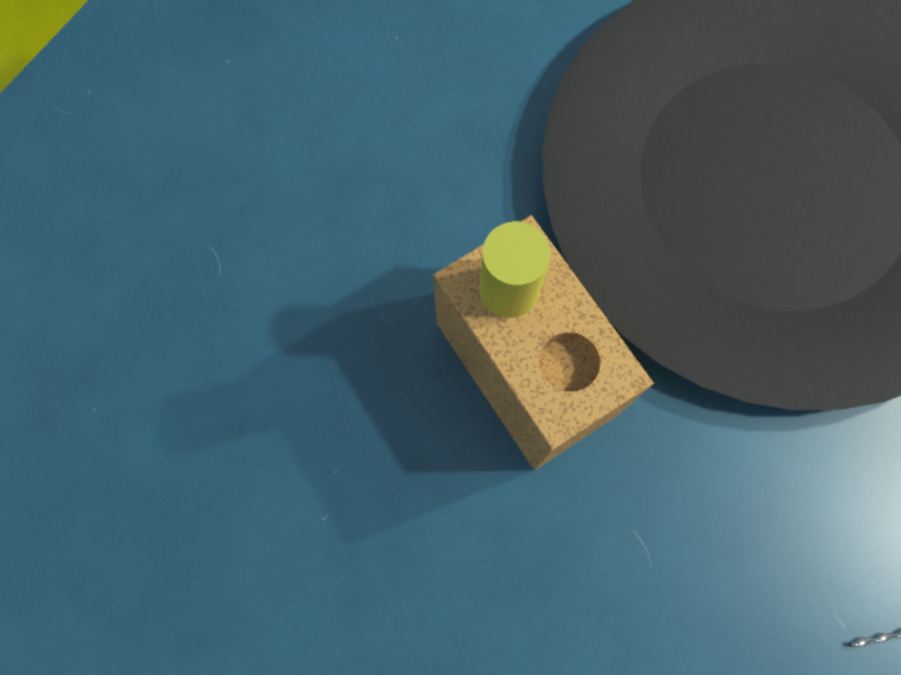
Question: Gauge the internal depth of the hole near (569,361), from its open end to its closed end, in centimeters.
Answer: Roughly 1 cm

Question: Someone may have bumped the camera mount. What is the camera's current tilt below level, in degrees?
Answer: Roughly 74 deg

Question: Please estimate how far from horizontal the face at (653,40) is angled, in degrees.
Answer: Roughly 13 deg

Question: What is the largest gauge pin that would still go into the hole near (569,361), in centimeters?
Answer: Roughly 2 cm

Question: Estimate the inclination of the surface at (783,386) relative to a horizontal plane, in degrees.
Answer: Roughly 13 deg

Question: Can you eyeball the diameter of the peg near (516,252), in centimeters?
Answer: Roughly 2 cm

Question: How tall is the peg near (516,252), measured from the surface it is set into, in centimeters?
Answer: Roughly 4 cm

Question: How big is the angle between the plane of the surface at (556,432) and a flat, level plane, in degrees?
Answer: Roughly 0 deg

